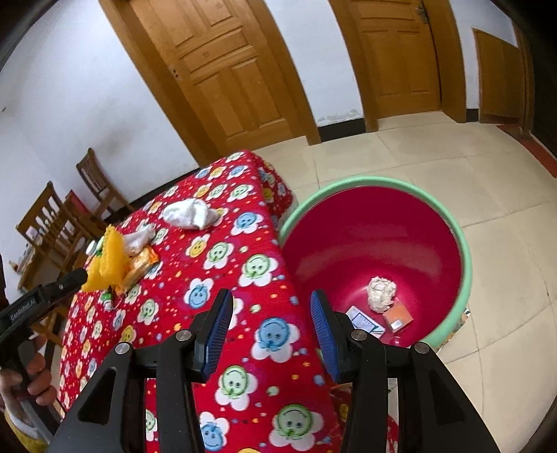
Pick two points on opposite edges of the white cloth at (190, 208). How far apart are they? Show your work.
Real size: about 4.2 cm
Edges: (190, 198), (190, 229)
Size in the image = 229 - 198 = 31 px
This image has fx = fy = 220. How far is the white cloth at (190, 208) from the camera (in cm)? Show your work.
Depth = focal length * real size / size in the image = 220 * 4.2 / 31 = 29.8 cm
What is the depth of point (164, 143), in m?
1.473
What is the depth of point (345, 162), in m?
1.199
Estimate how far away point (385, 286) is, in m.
0.374
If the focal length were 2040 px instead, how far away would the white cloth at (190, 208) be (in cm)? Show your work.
Depth = focal length * real size / size in the image = 2040 * 4.2 / 31 = 276.4 cm
